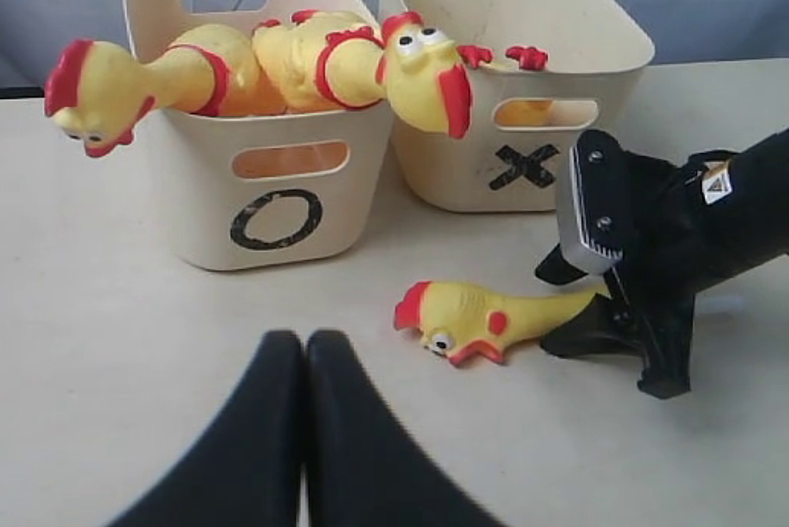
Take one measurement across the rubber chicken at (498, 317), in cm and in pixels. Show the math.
Actual size ≈ 4.5 cm
Edge pixels: (497, 362), (500, 294)
Size in the image = √((500 − 497)² + (362 − 294)²) = 68 px
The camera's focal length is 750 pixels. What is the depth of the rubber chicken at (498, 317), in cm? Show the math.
Depth = focal length × actual size / size in the image = 750 × 4.5 / 68 = 49.6 cm
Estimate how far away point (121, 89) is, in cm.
37.5
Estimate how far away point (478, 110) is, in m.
0.54
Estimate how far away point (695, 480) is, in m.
0.45
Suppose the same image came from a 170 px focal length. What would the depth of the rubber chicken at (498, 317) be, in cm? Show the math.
Depth = focal length × actual size / size in the image = 170 × 4.5 / 68 = 11.2 cm
